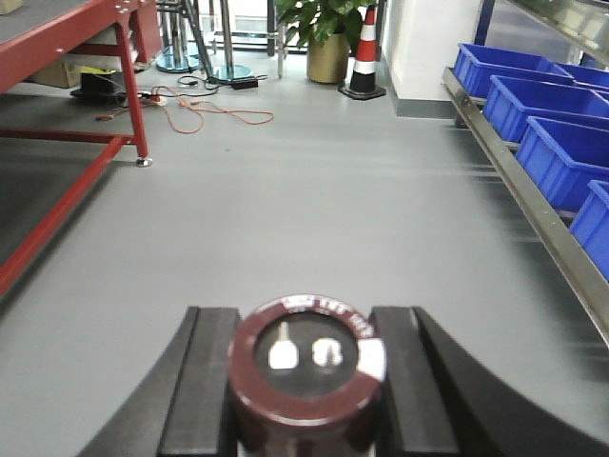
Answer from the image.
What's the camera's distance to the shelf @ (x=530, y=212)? 1.54 metres
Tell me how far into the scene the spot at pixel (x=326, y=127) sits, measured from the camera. 2.72 metres
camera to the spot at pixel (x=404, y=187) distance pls 2.21 metres
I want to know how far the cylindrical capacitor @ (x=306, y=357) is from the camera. 0.10 metres
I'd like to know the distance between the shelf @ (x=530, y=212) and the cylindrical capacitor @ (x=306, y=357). 1.61 metres
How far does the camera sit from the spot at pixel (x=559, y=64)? 2.50 metres
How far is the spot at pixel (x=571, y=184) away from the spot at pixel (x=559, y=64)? 1.40 metres
